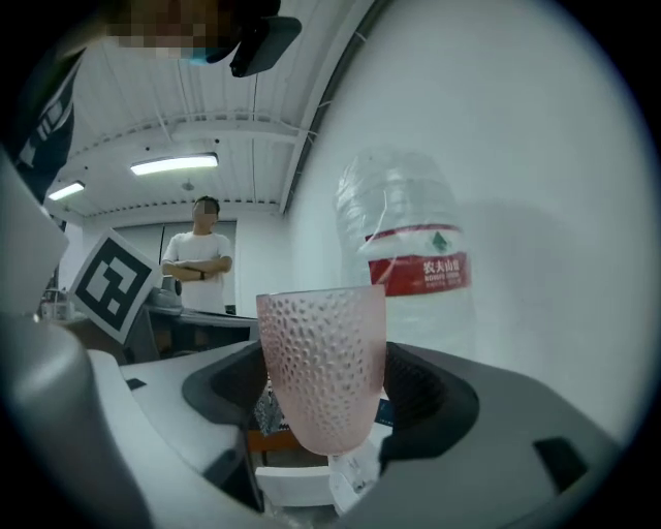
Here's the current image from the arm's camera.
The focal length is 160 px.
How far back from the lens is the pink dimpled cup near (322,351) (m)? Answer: About 0.06 meters.
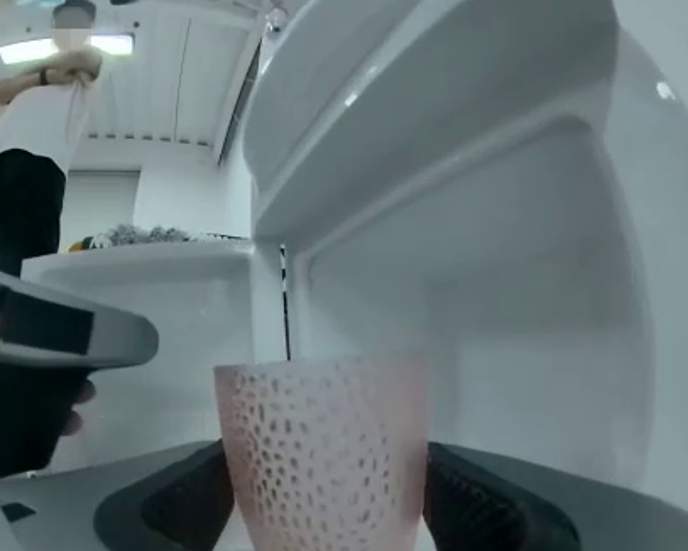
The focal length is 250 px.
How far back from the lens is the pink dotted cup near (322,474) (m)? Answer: About 0.06 meters.
